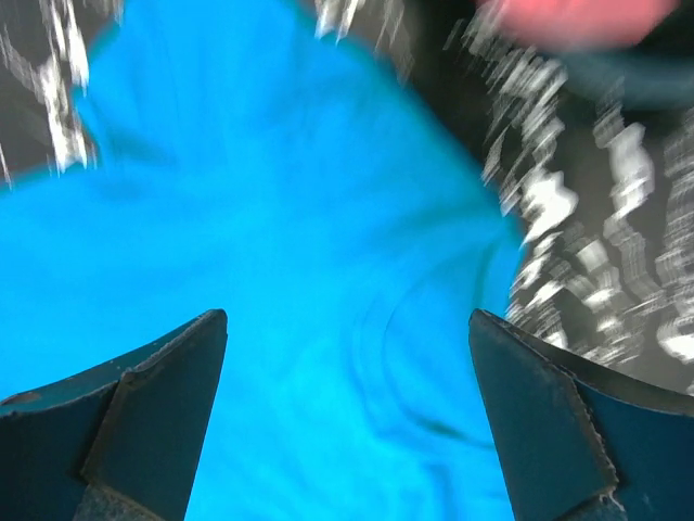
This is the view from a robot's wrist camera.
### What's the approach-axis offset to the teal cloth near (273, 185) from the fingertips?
16 cm

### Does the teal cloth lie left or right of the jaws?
left

